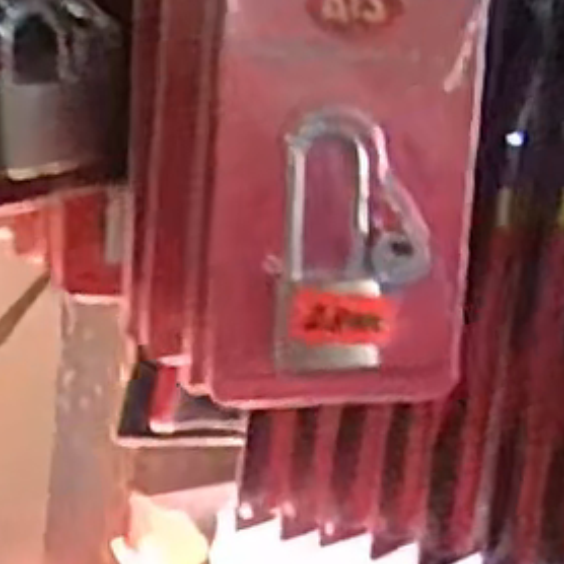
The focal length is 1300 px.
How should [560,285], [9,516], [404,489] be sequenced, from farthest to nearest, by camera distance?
[9,516] > [404,489] > [560,285]

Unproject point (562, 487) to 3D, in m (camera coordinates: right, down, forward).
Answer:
(0.102, 0.075, 0.478)

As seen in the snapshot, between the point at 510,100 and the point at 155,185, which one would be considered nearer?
the point at 155,185

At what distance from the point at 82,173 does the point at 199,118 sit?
0.160ft

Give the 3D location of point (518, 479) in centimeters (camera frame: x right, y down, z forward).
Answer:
(8.8, 7.4, 48.9)

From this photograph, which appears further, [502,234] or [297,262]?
[502,234]

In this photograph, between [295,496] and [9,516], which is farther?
[9,516]

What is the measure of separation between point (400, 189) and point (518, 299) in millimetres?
119

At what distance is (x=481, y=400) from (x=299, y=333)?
5.56 inches

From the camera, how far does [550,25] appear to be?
1.522 feet

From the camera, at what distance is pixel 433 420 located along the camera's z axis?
51.0cm

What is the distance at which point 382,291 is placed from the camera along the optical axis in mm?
384

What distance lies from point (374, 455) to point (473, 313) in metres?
0.07

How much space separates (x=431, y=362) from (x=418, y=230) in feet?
0.14

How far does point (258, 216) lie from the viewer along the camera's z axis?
14.83 inches

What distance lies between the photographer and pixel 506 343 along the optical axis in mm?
488

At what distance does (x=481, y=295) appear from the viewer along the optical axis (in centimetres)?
49.5

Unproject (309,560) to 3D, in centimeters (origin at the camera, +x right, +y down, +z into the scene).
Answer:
(1.8, 18.1, 84.1)

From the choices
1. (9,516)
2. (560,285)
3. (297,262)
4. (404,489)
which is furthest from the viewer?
(9,516)

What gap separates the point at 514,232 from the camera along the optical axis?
0.48 m

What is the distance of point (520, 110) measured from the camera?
477 mm

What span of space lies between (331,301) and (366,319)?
0.041 feet

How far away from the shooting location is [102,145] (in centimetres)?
40.2
